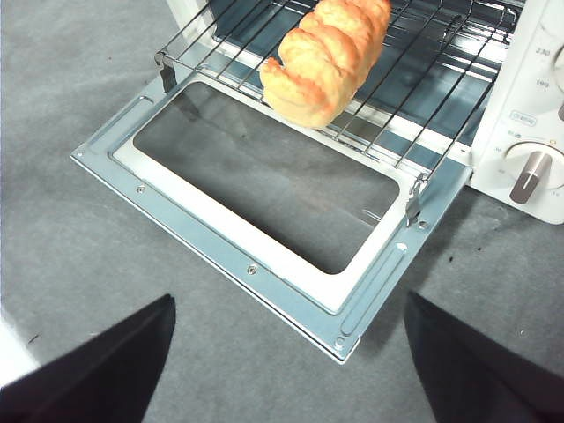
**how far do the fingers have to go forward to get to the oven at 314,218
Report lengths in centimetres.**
20.6 cm

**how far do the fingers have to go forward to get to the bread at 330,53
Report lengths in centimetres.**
16.2 cm

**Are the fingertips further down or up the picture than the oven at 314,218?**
Down

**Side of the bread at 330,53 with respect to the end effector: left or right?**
Right

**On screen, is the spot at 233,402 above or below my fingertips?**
Below

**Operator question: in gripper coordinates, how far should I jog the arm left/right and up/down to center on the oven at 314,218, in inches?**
0.8 in to the right, then 2.2 in down

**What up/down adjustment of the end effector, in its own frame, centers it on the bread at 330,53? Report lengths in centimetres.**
7.4 cm up

